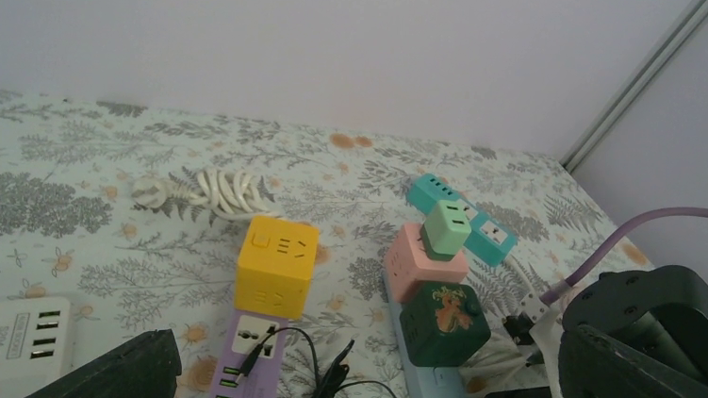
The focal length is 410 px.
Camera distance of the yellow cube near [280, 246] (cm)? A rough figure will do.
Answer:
34 cm
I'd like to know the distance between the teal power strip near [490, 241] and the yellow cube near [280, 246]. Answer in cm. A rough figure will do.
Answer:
31 cm
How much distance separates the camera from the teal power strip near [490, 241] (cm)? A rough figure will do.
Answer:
53 cm
